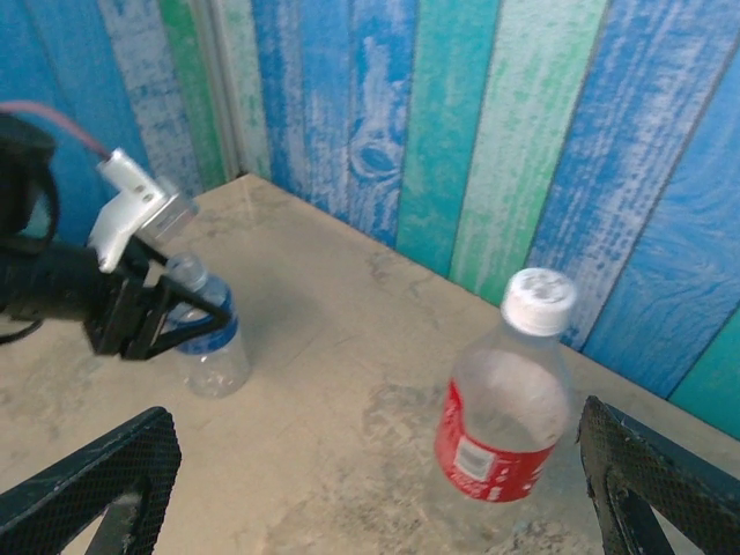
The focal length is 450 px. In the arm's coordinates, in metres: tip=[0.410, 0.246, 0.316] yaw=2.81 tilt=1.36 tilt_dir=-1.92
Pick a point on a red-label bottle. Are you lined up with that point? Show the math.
Red-label bottle: at (503, 429)
Going straight down, the gripper lands: below the image
Error right in the image ≈ 0.074 m
Error up in the image ≈ 0.083 m
Image right, in the arm's axes = (cos(yaw), sin(yaw)) = (cos(2.81), sin(2.81)) = (-0.946, 0.326)
Image up, in the arm's axes = (-sin(yaw), cos(yaw)) = (-0.326, -0.946)
Move = error right × image right + error up × image up = 0.074 × (-0.946, 0.326) + 0.083 × (-0.326, -0.946) = (-0.097, -0.054) m
New position = tip + move = (0.410, 0.246) + (-0.097, -0.054) = (0.313, 0.192) m
Length of the move = √((-0.097)² + (-0.054)²) = 0.111 m
Lined up (within 0.02 m)? 0.111 ≥ 0.02, so no
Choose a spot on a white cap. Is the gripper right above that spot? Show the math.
White cap: at (541, 301)
Going straight down, the gripper lands: below the image
Error right in the image ≈ 0.076 m
Error up in the image ≈ 0.096 m
Image right, in the arm's axes = (cos(yaw), sin(yaw)) = (cos(2.81), sin(2.81)) = (-0.946, 0.326)
Image up, in the arm's axes = (-sin(yaw), cos(yaw)) = (-0.326, -0.946)
Move = error right × image right + error up × image up = 0.076 × (-0.946, 0.326) + 0.096 × (-0.326, -0.946) = (-0.103, -0.066) m
New position = tip + move = (0.410, 0.246) + (-0.103, -0.066) = (0.307, 0.180) m
Length of the move = √((-0.103)² + (-0.066)²) = 0.122 m
Lined up (within 0.02 m)? 0.122 ≥ 0.02, so no
